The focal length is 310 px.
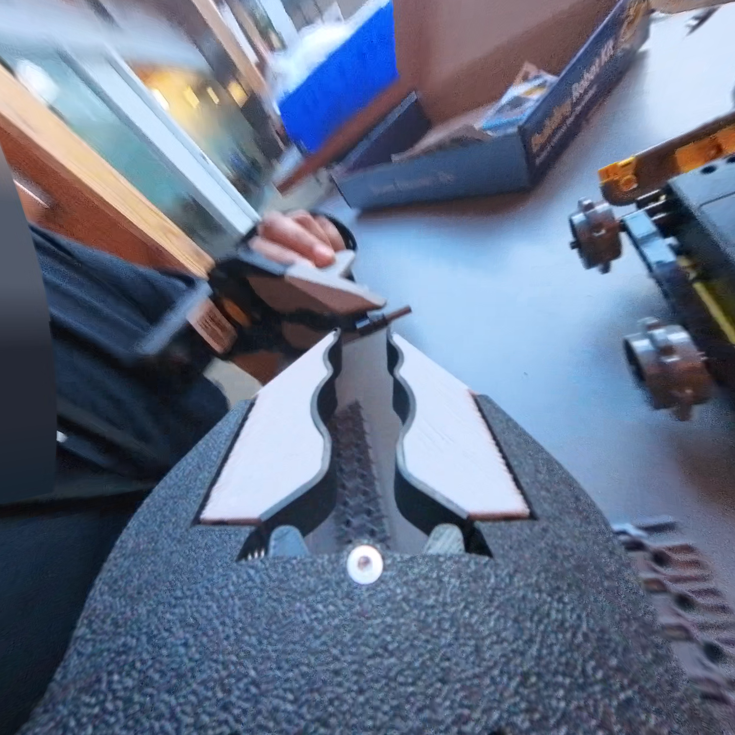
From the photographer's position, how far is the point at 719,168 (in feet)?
0.42

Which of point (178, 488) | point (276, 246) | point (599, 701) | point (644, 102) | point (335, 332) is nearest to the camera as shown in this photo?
point (599, 701)

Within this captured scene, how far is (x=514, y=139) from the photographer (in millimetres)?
265

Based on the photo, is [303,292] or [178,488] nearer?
[178,488]

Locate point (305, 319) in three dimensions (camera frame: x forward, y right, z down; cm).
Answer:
(21.7, -4.4, -3.4)

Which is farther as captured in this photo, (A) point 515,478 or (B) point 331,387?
(B) point 331,387

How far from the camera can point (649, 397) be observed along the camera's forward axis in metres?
0.12

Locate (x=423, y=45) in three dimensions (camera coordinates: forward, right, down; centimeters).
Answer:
(49.6, 9.0, -51.8)

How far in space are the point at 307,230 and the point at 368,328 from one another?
0.11 meters

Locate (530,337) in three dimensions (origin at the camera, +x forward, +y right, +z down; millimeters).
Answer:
(203, 107, -20)

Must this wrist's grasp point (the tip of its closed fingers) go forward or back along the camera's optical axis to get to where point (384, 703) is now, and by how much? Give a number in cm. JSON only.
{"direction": "back", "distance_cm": 11.4}

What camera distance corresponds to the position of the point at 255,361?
3.591ft

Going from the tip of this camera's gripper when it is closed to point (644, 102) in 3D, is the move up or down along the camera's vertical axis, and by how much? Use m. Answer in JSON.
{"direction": "up", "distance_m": 0.224}

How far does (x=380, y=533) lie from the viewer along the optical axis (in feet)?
0.58

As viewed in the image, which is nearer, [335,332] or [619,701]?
[619,701]

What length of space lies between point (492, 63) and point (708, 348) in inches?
20.77

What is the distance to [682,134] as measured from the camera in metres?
0.15

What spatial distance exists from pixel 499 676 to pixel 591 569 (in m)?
0.03

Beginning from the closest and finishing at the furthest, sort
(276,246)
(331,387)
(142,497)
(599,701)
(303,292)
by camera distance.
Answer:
(599,701) → (331,387) → (303,292) → (276,246) → (142,497)

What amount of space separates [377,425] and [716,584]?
172mm

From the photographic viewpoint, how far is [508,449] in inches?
3.09

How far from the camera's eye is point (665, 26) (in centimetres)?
32.9

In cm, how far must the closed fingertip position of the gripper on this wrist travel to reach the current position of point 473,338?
11.1

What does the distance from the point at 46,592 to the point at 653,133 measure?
1.720 feet

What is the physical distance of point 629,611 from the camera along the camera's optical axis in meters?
0.05

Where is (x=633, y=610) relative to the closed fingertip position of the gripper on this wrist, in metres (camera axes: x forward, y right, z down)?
(-0.103, 0.044, 0.053)

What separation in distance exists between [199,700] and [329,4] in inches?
281.60
